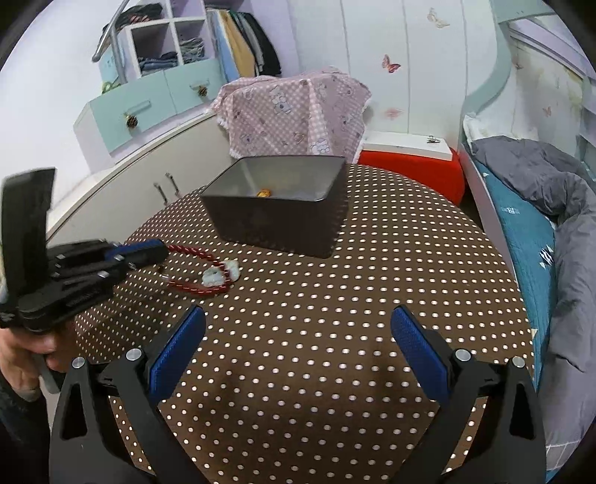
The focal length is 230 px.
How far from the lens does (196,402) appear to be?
13.6cm

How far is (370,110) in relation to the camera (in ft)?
4.344

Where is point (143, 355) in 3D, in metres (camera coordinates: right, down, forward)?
(-0.055, 0.040, 0.061)

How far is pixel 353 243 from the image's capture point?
0.773ft

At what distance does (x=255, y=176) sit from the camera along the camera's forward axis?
0.304m

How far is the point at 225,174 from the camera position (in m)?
0.266

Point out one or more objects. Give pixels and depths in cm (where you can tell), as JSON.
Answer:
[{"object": "bracelet", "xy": [193, 255]}, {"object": "round table", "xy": [335, 316], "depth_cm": 17.9}, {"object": "pale green stone pendant", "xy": [219, 273], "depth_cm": 22.6}]

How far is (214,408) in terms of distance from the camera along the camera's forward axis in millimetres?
132

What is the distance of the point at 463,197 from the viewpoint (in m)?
1.283

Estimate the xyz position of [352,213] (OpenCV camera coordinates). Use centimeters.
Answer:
(6.7, -3.5, 27.1)

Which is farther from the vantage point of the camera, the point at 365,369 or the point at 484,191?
the point at 484,191

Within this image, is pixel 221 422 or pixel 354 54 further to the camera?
pixel 354 54

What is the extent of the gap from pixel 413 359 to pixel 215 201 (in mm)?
221

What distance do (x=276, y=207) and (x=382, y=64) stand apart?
150.9cm

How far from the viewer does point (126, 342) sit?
18.0 centimetres

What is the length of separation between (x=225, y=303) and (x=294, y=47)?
164.6 cm

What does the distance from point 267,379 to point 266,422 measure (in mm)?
34

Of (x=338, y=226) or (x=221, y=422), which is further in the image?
(x=338, y=226)
